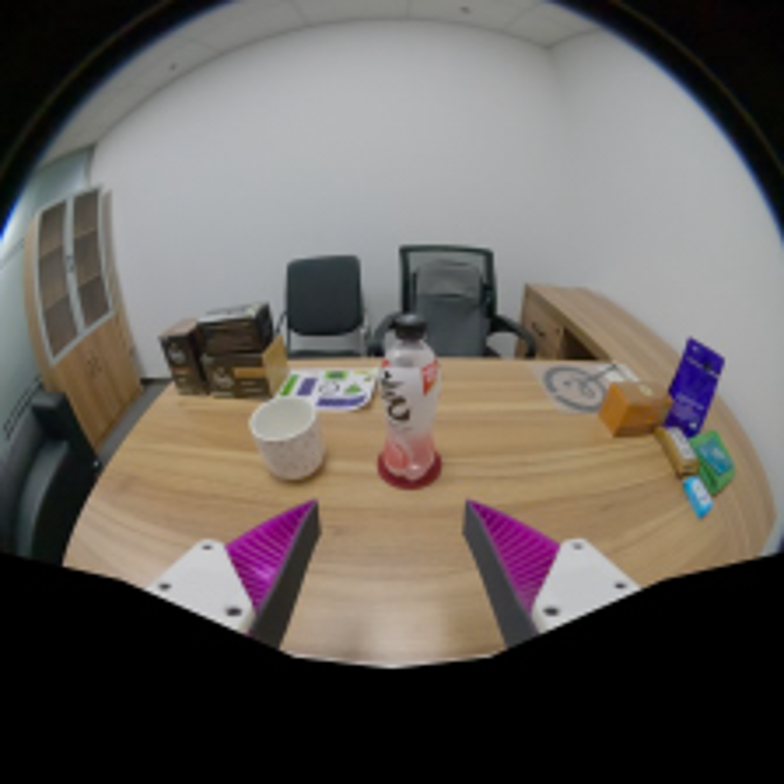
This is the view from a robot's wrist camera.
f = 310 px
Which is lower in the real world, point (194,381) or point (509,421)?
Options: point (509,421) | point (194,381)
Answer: point (509,421)
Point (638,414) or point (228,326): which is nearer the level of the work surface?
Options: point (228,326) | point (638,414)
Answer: point (638,414)
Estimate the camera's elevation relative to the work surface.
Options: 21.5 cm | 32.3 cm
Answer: 32.3 cm
